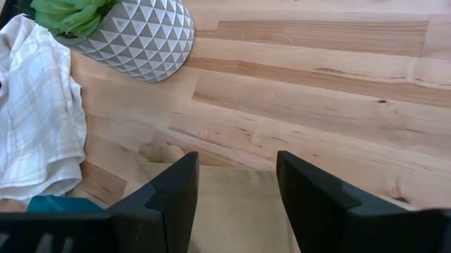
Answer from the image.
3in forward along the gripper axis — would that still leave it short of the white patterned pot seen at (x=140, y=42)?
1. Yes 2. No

1.

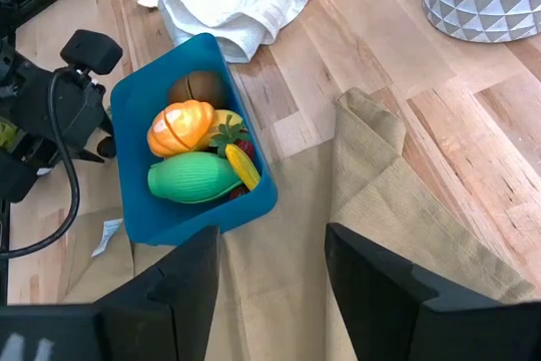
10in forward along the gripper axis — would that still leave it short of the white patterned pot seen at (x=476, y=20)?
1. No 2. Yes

1.

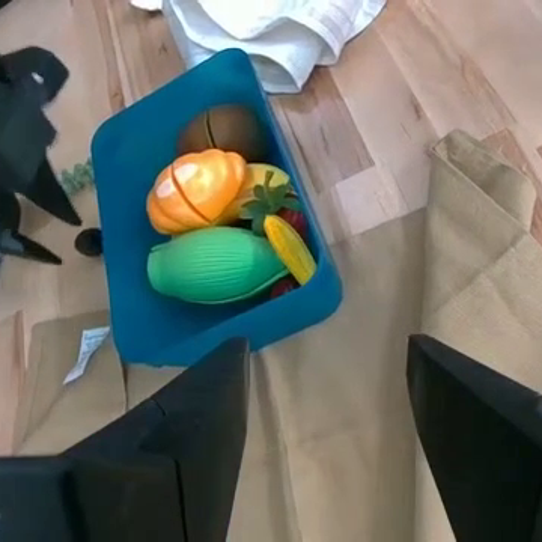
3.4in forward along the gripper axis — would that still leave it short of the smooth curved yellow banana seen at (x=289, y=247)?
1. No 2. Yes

2.

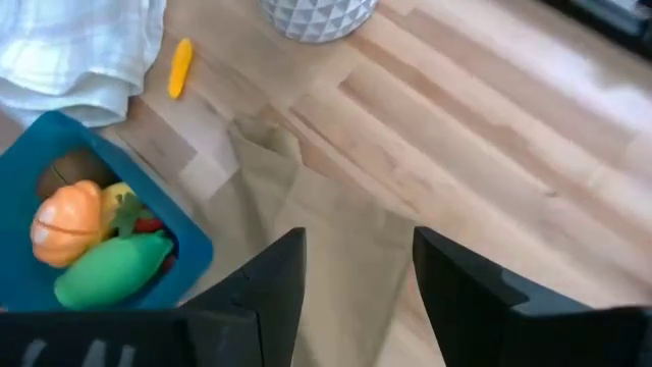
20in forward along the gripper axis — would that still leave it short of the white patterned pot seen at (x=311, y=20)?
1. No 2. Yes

1.

